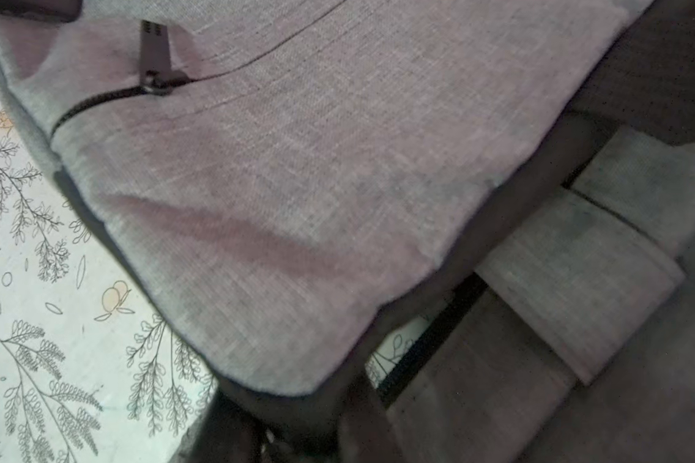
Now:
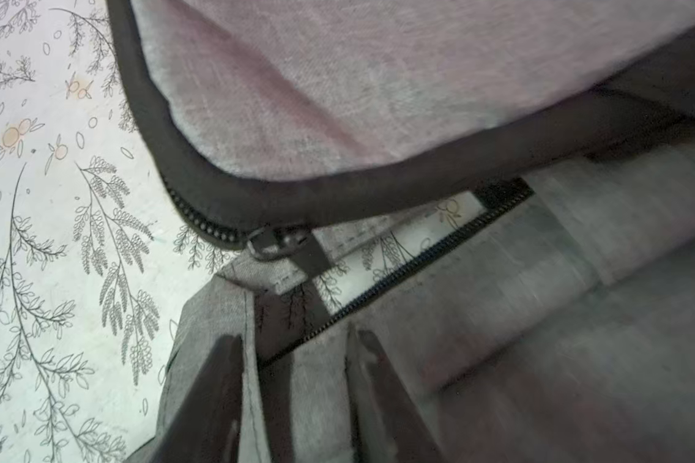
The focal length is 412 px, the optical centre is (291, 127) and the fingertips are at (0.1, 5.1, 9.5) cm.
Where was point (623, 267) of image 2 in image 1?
[597, 361]
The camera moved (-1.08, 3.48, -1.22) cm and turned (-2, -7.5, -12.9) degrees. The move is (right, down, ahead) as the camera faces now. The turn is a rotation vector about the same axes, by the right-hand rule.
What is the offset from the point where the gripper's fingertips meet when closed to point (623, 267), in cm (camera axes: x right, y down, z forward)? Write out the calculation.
Match in image 1: (597, 361)
Lens distortion: small
Corrected for the turn = (597, 361) rotated by (2, 7.5, 12.9) degrees = (614, 439)
Disparity in y = 439 - 267 = 172 px
Pixels from centre = 439 - 127 = 312 px
Depth = (focal length * move down - pixels from centre * move ahead) / disparity = (412 * 3.48 - 312 * (-1.22)) / 172 = (1433.76 - (-380.64)) / 172 = 1814.4 / 172 = 10.5 cm
Right of the camera: about 8.5 cm
Down from the camera: about 3.3 cm
From the fingertips = (right, down, depth) - fingertips = (8.5, 3.3, 10.5) - (0.1, 5.1, 9.5) = (8.4, -1.8, 1.0) cm
If I closed now, would that point be between the fingertips? no
